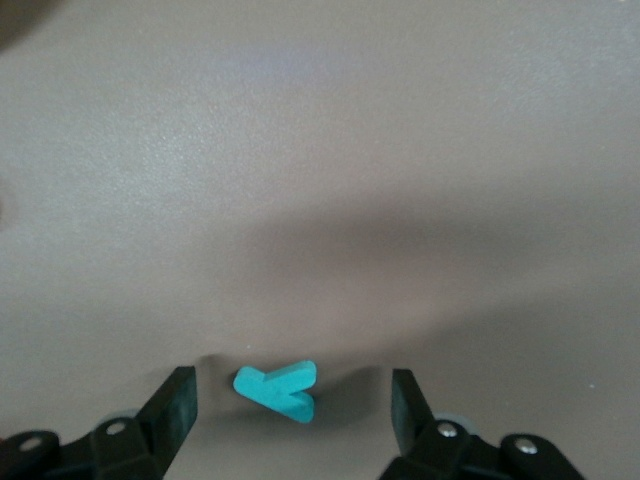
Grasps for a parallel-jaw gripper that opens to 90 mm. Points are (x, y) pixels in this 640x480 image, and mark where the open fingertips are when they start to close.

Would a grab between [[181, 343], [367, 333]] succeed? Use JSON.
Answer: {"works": false, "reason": "misses"}

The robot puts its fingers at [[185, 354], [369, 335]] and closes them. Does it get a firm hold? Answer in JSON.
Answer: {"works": false, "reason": "slips"}

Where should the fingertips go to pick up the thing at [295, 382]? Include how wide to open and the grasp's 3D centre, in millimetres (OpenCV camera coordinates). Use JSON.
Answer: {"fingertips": [[186, 389], [369, 377]], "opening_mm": 77, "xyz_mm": [-19, 59, 161]}

